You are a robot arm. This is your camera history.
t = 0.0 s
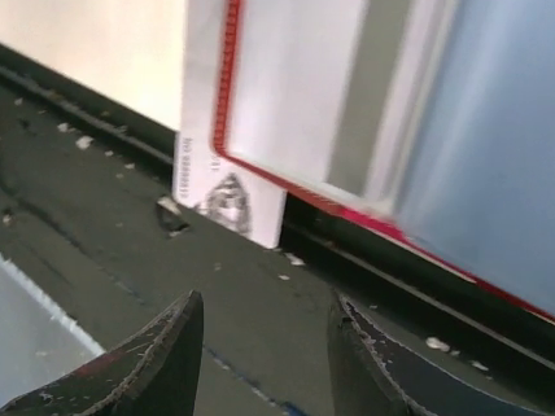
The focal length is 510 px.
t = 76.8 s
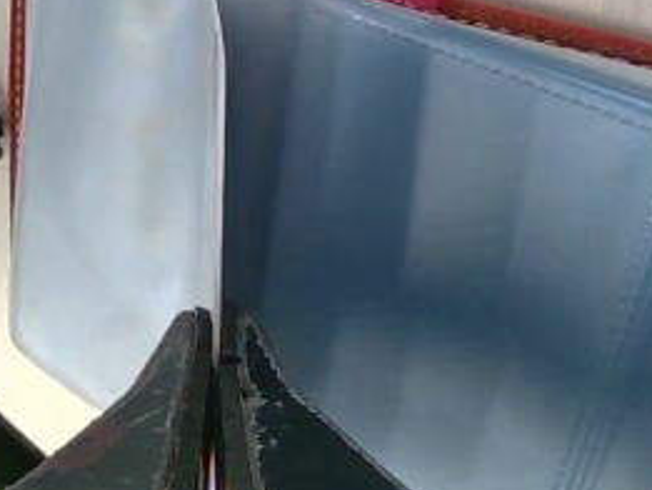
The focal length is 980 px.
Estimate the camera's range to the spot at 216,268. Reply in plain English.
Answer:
The scene depth at the spot at 216,268 is 6.4 inches.
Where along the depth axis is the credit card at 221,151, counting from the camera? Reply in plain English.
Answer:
The credit card at 221,151 appears at a camera distance of 6.1 inches.
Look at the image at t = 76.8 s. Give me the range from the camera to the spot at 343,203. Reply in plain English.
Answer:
The camera sees the spot at 343,203 at a depth of 5.8 inches.
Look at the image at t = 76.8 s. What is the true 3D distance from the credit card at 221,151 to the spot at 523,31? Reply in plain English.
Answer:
The estimated distance from the spot at 523,31 to the credit card at 221,151 is 2.0 inches.
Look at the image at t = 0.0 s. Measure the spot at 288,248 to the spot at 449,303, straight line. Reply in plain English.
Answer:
The distance of the spot at 288,248 from the spot at 449,303 is about 2.3 inches.
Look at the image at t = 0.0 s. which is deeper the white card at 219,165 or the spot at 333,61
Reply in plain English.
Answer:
Ranking the white card at 219,165 and the spot at 333,61 by depth, the farther comes out as the white card at 219,165.
